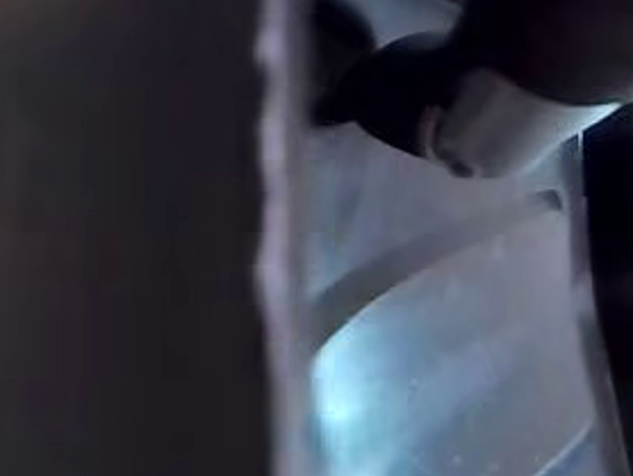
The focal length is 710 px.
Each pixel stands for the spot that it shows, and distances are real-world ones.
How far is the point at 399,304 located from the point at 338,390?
2.3cm

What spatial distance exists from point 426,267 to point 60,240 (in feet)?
0.35

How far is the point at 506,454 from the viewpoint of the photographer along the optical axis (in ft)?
0.56

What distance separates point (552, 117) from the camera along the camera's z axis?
82 mm

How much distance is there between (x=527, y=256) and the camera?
0.18 metres

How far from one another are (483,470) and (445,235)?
0.05 metres

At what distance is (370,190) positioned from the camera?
0.427 feet

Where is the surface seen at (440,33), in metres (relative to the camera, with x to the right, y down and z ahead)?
(0.018, -0.031, 0.112)

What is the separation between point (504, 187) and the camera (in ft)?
0.58

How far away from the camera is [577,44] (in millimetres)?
70

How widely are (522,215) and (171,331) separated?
14.9cm

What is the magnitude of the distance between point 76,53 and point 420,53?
6.2 centimetres

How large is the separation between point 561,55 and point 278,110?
0.04 metres

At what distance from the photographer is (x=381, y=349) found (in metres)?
0.14

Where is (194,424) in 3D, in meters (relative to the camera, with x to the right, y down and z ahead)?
(-0.008, 0.012, 0.043)

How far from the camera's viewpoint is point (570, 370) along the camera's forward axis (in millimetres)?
196

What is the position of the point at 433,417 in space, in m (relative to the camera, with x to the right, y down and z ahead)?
(0.023, 0.037, 0.150)

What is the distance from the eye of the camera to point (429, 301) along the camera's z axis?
150mm
